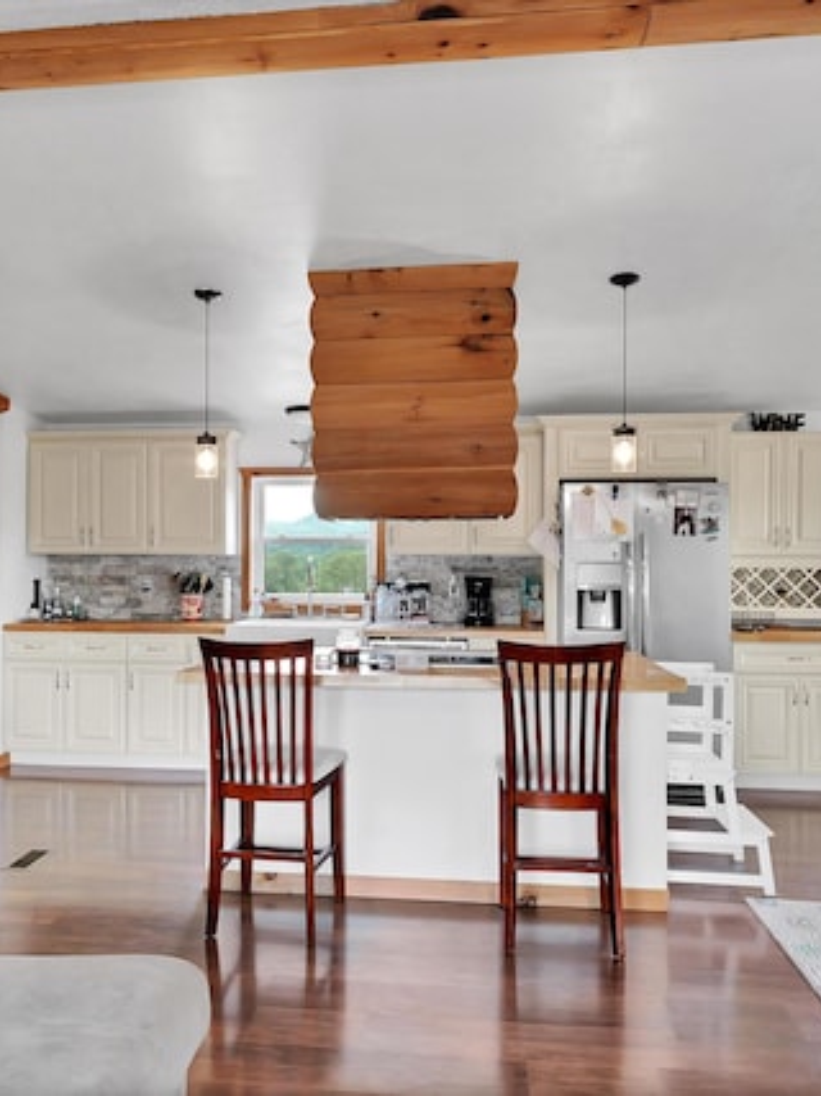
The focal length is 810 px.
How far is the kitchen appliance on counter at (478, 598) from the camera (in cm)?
553.1
